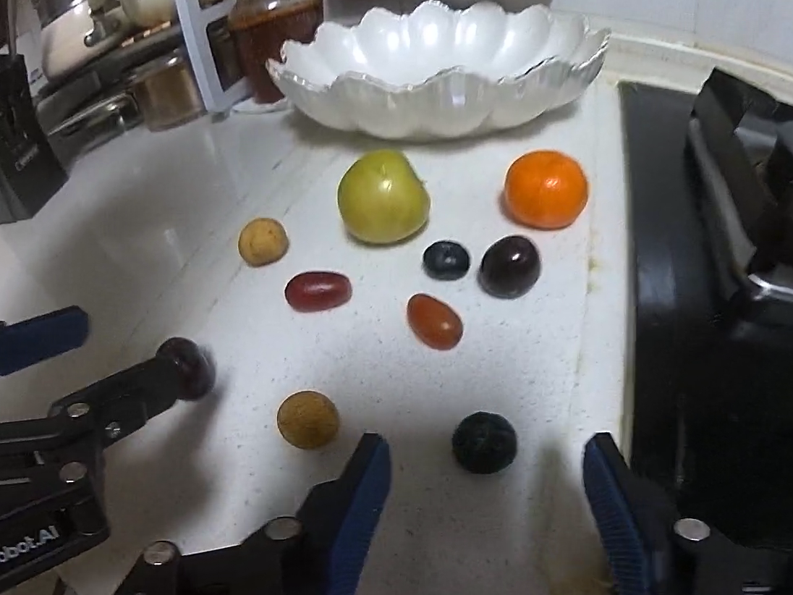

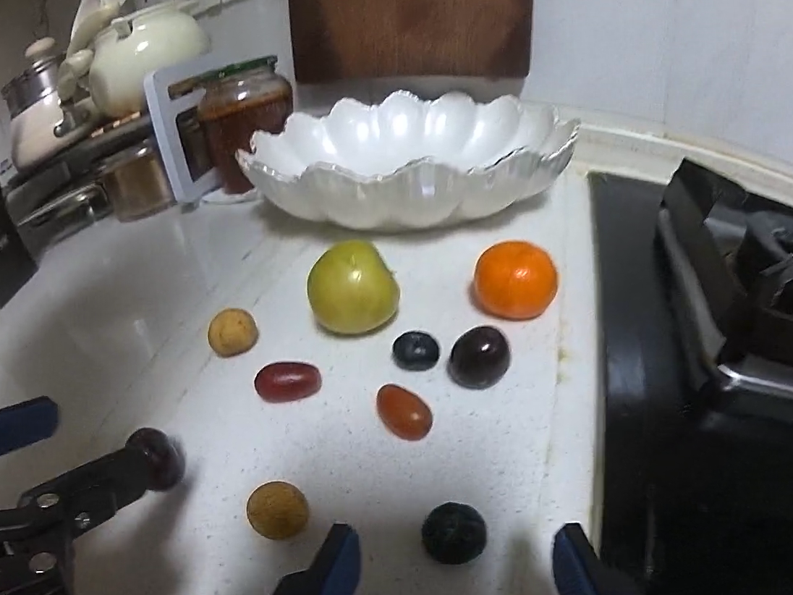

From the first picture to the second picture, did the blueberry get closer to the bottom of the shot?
Yes
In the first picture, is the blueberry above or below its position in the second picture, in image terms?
Above
